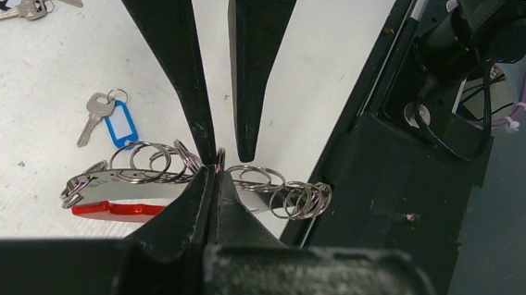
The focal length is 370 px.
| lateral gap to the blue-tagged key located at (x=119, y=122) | 3.7in left |
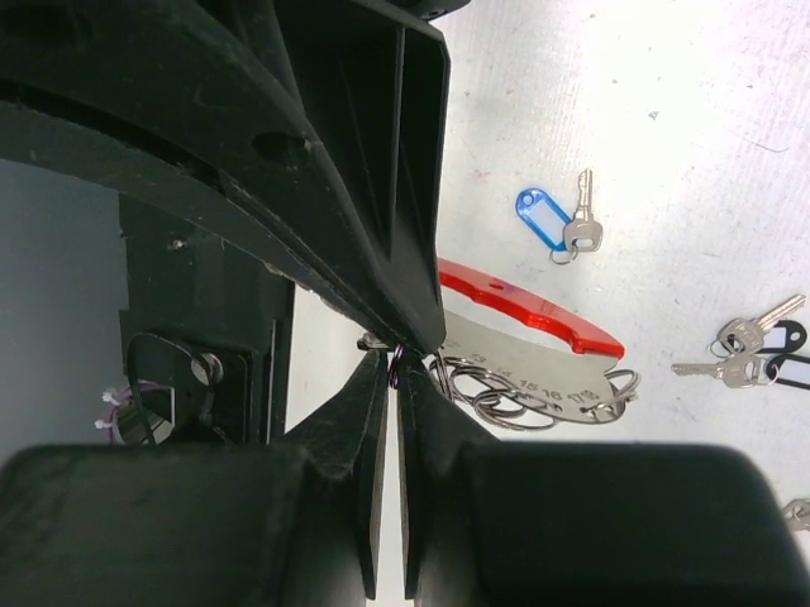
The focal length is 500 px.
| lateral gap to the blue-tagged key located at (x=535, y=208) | 3.6in right |
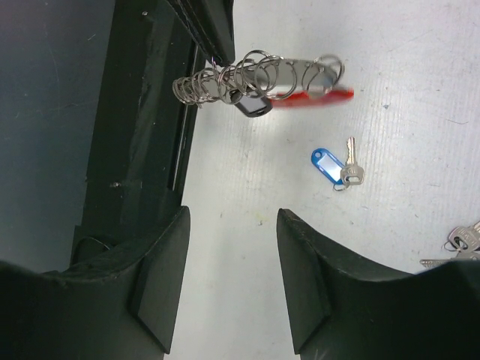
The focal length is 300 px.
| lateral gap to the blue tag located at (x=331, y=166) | 4.2in right |
